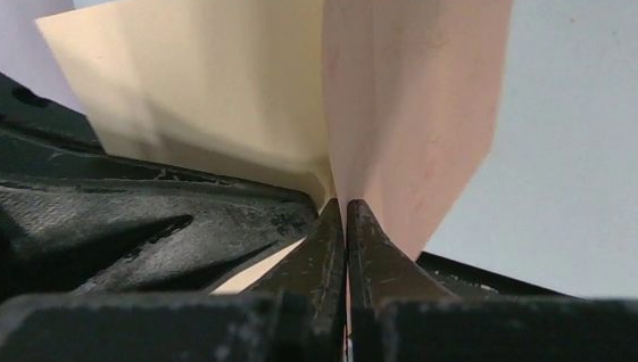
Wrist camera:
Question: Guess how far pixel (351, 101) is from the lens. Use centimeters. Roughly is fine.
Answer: 13 centimeters.

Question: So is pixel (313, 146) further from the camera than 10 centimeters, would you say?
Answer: Yes.

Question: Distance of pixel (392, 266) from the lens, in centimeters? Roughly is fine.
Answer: 9 centimeters.

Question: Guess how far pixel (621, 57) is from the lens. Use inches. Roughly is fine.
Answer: 10 inches.

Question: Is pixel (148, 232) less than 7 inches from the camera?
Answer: Yes.

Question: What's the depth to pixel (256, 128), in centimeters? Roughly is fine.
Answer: 13 centimeters.

